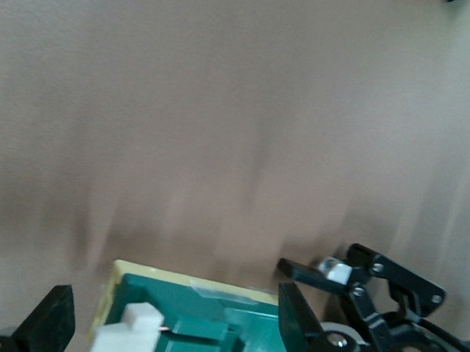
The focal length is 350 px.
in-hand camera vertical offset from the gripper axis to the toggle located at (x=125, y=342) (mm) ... 8 down
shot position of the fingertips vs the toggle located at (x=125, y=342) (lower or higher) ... higher
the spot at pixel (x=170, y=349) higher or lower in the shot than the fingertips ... lower
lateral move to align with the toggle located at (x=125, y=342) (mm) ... 19 left
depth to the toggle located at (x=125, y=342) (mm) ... 137
